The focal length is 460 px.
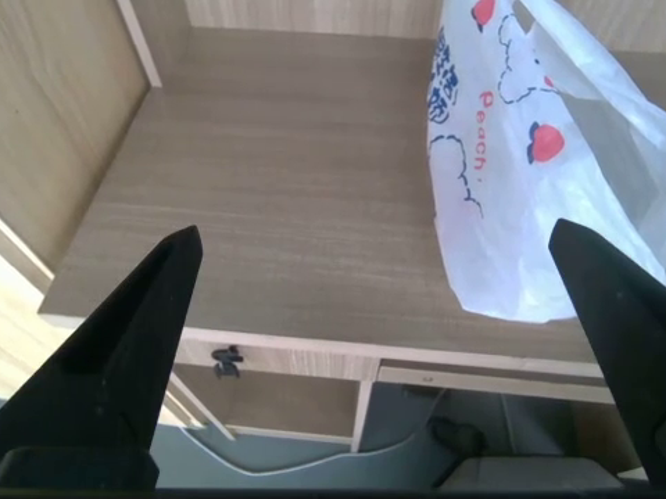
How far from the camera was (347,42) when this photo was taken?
2.184 ft

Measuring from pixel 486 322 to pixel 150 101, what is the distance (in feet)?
1.563

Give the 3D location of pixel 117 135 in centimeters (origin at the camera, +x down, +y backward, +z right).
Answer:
(-13.7, -54.9, -26.1)

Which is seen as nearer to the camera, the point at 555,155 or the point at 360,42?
the point at 555,155

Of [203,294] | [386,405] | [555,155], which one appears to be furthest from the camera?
[386,405]

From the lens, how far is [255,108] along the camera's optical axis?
578mm

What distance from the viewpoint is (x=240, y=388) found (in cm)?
96.5

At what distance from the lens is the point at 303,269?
0.444 metres

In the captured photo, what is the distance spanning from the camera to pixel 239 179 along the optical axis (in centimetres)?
50.9

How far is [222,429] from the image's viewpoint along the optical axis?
939mm

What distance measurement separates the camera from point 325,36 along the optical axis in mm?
671

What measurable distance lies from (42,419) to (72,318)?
39.3 centimetres

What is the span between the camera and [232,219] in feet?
1.564

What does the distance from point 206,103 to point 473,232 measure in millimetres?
378

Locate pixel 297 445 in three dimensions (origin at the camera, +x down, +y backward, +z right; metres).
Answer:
(0.445, -1.023, -0.083)

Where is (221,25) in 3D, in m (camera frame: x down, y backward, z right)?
(-0.326, -0.671, -0.165)

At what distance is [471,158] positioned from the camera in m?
0.401

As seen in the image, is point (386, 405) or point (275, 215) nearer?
point (275, 215)

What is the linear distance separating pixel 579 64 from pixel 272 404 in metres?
0.807

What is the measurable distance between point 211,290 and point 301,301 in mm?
85

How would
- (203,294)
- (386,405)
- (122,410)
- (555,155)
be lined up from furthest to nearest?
(386,405) → (203,294) → (555,155) → (122,410)

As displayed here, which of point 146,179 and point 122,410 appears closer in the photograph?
point 122,410

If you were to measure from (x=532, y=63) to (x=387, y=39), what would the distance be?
369 millimetres
